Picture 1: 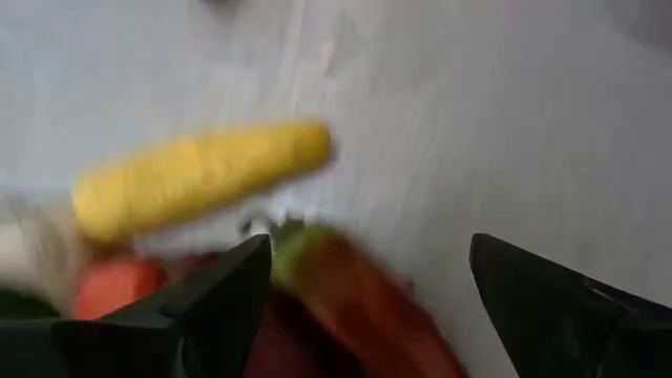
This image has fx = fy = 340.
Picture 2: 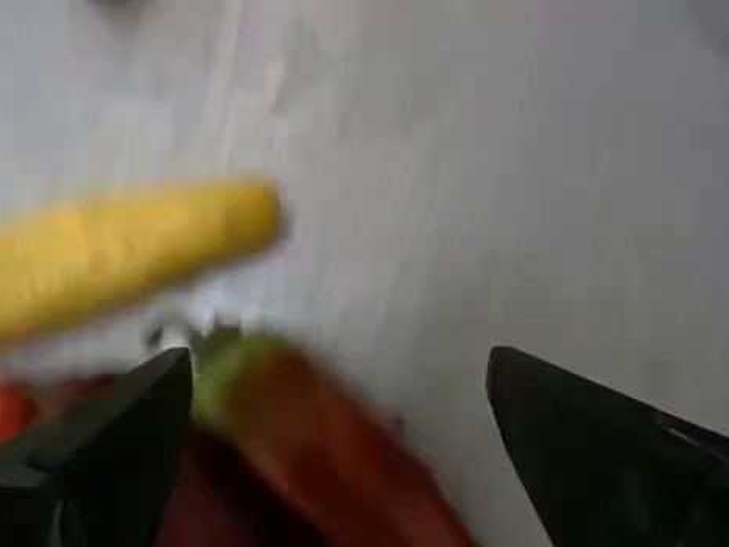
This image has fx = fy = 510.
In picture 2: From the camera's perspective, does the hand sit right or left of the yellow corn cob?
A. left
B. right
B
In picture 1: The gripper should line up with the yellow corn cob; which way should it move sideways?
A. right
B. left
B
